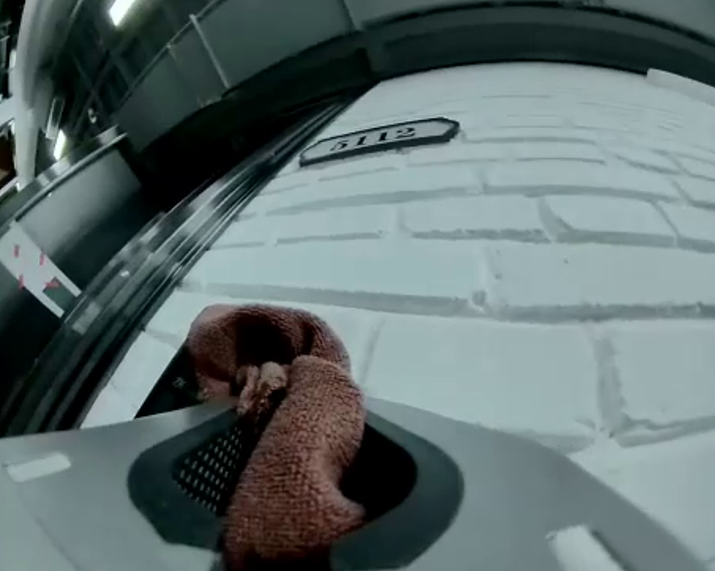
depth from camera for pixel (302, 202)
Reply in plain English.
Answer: The range from the camera to pixel (302, 202) is 28.1 cm.
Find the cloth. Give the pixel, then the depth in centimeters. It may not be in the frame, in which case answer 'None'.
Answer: (292, 434), 6.5 cm
